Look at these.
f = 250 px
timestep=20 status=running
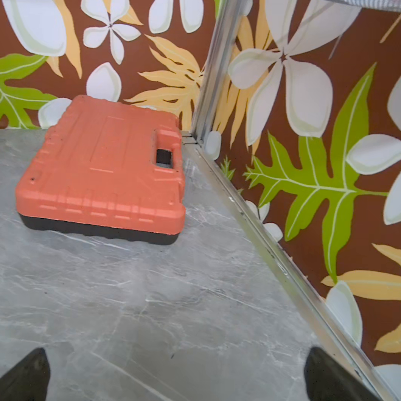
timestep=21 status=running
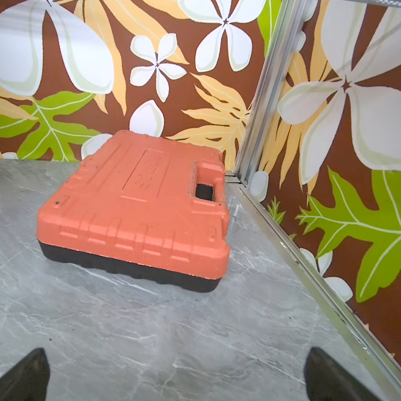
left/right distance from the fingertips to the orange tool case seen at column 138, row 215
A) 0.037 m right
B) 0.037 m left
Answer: B
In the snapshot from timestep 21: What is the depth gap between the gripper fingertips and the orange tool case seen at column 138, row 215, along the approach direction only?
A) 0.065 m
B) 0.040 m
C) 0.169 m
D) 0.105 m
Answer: C
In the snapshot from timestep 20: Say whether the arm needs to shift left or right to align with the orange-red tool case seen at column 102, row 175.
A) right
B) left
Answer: B
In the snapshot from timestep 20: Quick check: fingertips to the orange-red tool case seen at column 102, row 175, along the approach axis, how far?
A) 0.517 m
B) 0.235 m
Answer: B
